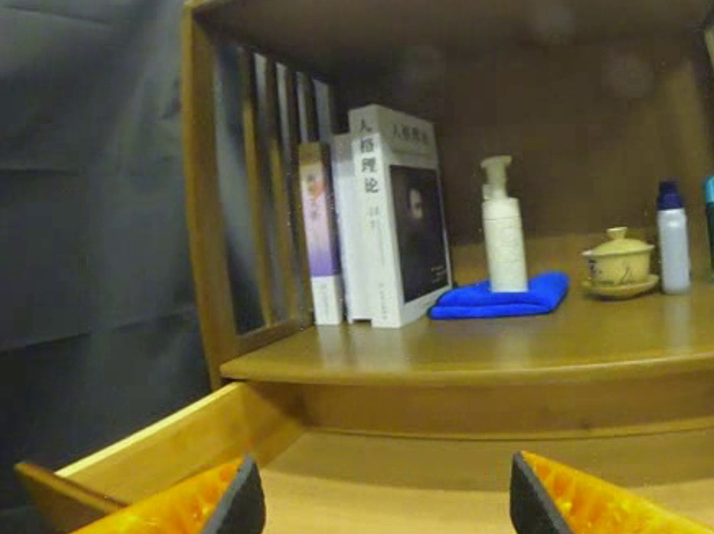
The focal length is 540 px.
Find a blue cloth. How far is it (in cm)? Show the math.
Location: (471, 302)
Endpoints: (432, 309), (567, 290)
Size in the image = √((567 − 432)² + (309 − 290)²) = 136 px
Actual size ≈ 14.8 cm
Distance = focal length × actual size / size in the image = 540 × 14.8 / 136 = 58.8 cm
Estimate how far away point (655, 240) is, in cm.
61.7
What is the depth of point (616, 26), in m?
0.565
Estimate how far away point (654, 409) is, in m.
0.406
